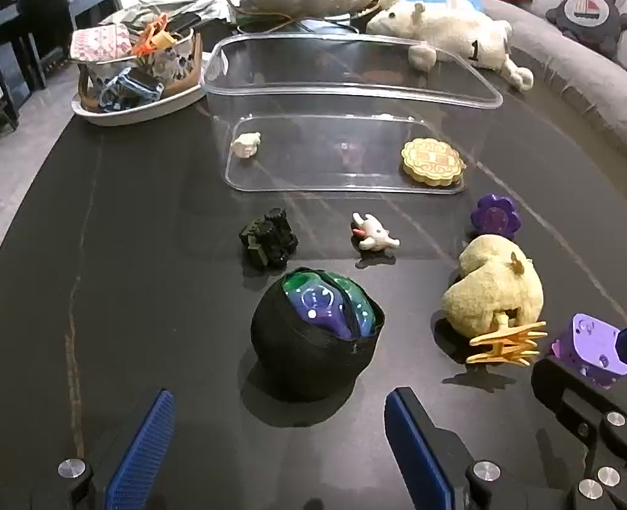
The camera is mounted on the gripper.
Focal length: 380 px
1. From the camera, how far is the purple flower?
10.7 inches
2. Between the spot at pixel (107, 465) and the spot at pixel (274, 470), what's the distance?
5.0 inches
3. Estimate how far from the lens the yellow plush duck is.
7.8 inches
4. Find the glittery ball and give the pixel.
(315, 333)
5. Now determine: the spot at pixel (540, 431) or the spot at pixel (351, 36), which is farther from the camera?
The spot at pixel (351, 36)
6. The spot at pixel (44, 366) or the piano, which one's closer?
Piano not visible
